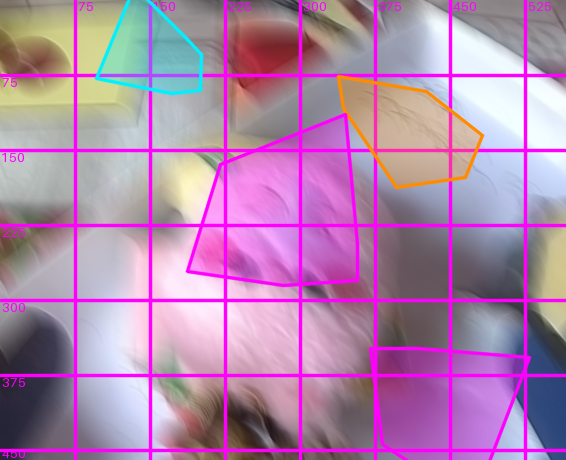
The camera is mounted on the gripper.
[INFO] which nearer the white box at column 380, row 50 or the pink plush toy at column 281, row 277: The pink plush toy
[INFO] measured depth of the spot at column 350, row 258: 13.0 cm
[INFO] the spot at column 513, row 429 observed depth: 19.5 cm
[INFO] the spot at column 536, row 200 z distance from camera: 25.8 cm
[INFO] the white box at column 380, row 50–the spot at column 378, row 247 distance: 17.1 cm
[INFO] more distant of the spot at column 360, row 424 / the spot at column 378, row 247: The spot at column 360, row 424
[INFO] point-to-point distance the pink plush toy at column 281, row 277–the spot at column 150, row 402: 10.6 cm
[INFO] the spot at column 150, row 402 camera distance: 19.6 cm
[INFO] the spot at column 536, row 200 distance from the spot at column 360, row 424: 15.1 cm
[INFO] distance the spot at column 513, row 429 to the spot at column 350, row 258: 12.9 cm
